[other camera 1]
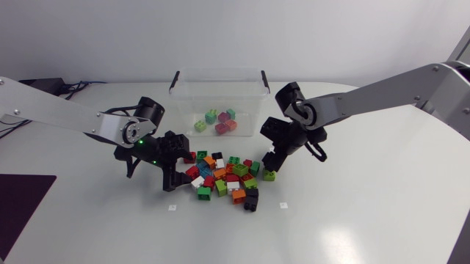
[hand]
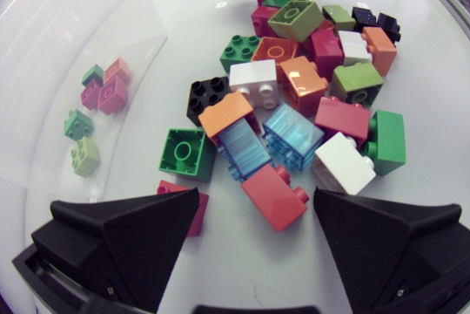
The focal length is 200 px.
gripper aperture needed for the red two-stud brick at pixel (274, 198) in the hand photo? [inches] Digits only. 0.7
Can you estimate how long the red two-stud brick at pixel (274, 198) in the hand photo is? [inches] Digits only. 1.2
